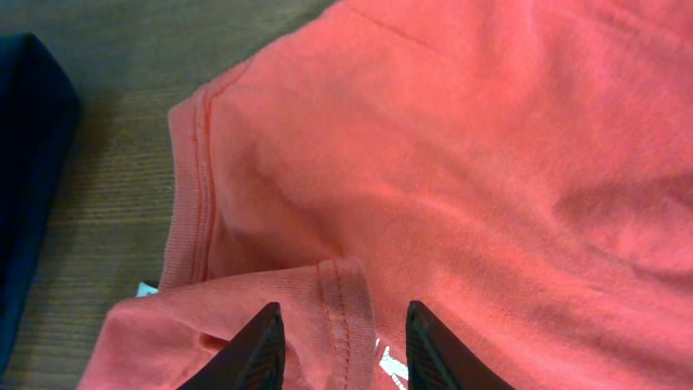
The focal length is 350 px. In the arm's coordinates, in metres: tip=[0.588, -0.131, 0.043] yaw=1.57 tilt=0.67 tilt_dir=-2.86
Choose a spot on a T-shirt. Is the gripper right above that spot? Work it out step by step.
T-shirt: at (434, 157)
Where the gripper would land: (355, 310)
Error right in the image ~ 0.026 m
Error up in the image ~ 0.053 m
Image right, in the arm's axes = (cos(yaw), sin(yaw)) = (cos(1.57), sin(1.57)) = (0.001, 1.000)
Image up, in the arm's axes = (-sin(yaw), cos(yaw)) = (-1.000, 0.001)
Move = error right * image right + error up * image up = 0.026 * (0.001, 1.000) + 0.053 * (-1.000, 0.001) = (-0.053, 0.026) m
Goal = tip + move = (0.588, -0.131) + (-0.053, 0.026) = (0.535, -0.105) m
Length of the move = sqrt((-0.053)**2 + 0.026**2) = 0.059 m
Lined up (within 0.02 m)? 0.059 >= 0.02, so no
